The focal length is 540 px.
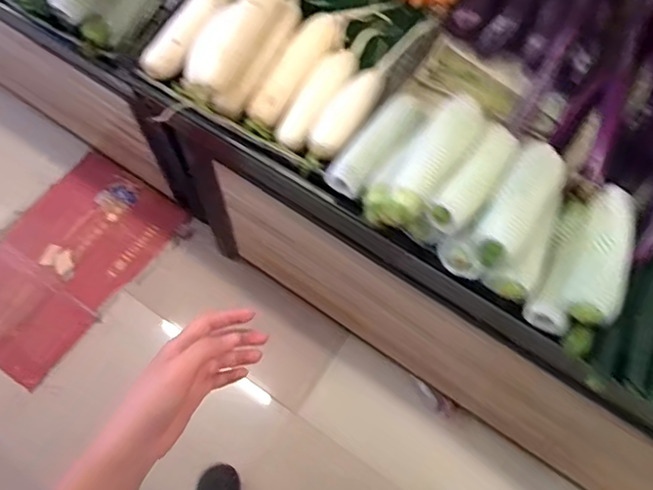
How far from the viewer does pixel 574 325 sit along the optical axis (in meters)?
0.69

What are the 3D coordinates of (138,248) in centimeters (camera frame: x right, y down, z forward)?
(-58.1, 1.1, 166.3)

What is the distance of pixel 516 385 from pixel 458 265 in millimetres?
769

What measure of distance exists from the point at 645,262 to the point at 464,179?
0.26 metres

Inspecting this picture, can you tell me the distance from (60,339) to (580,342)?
4.641 ft

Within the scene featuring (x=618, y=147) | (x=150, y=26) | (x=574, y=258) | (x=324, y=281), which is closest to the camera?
(x=574, y=258)

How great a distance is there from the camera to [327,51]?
2.980 ft

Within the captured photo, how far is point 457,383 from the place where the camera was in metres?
1.42

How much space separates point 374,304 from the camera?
1.47 meters

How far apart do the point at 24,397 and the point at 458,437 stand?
1208 mm

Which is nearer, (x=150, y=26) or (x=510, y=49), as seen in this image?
(x=510, y=49)

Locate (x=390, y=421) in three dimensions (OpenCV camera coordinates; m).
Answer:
(0.176, 0.480, 1.465)

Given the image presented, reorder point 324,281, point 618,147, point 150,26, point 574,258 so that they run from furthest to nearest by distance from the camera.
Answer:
point 324,281 → point 150,26 → point 618,147 → point 574,258

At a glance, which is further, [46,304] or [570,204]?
[46,304]

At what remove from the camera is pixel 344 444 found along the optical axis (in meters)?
1.47

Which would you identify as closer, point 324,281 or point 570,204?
point 570,204

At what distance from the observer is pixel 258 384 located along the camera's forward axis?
153.7 cm

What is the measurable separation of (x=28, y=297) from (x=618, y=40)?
1604mm

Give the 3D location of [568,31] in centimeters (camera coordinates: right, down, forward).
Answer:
(37.6, -33.2, 83.6)

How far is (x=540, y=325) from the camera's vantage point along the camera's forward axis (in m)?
0.72

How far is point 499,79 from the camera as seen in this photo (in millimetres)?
890

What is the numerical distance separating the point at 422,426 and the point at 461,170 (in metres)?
0.93

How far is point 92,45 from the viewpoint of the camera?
0.98 meters
